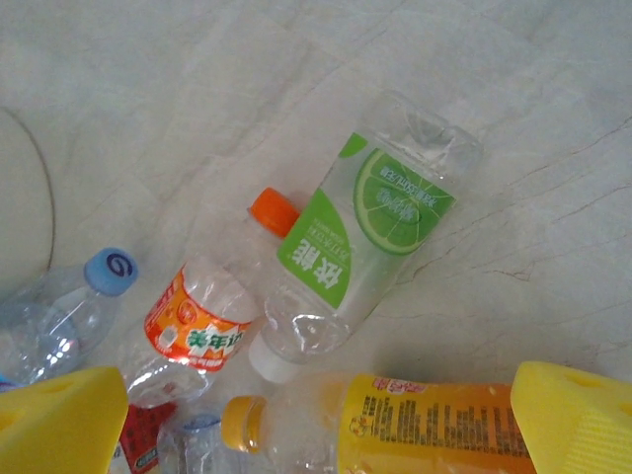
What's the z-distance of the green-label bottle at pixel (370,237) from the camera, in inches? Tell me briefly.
6.7 inches or so.
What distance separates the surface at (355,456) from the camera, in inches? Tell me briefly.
About 6.9 inches.
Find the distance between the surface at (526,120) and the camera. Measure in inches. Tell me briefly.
Close to 7.7 inches.
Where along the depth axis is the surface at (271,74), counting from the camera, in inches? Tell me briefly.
Looks like 9.8 inches.
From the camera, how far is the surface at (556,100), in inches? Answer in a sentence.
It's roughly 7.4 inches from the lens.
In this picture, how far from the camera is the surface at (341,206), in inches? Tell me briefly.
6.9 inches.
